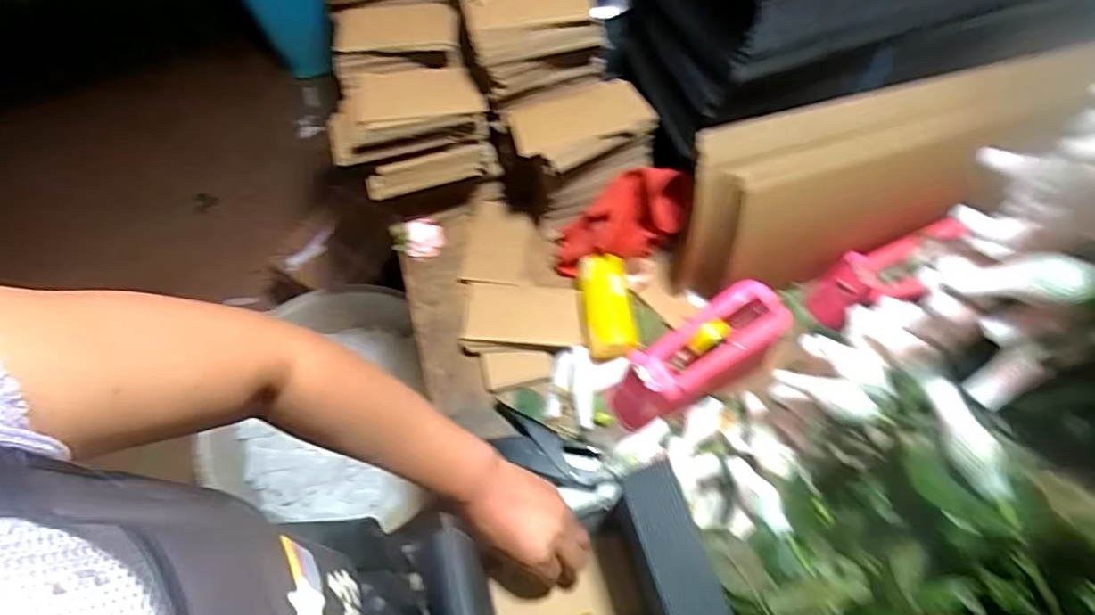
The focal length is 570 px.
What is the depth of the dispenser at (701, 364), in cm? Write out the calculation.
Opposite edges: (614, 415), (781, 300)
Real span ≈ 22.2 cm
Span in the image = √((781 − 614)² + (415 − 300)²) = 203 px
Depth = focal length × real span ÷ span in the image = 570 × 22.2 ÷ 203 = 62.3 cm
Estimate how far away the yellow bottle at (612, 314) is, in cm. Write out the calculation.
Opposite edges: (595, 254), (616, 358)
Real span ≈ 13.1 cm
Span in the image = √((616 − 595)² + (358 − 254)²) = 106 px
Depth = focal length × real span ÷ span in the image = 570 × 13.1 ÷ 106 = 70.4 cm
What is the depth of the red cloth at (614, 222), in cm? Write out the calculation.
Opposite edges: (557, 240), (691, 200)
Real span ≈ 18.0 cm
Span in the image = √((691 − 557)² + (240 − 200)²) = 140 px
Depth = focal length × real span ÷ span in the image = 570 × 18.0 ÷ 140 = 73.3 cm
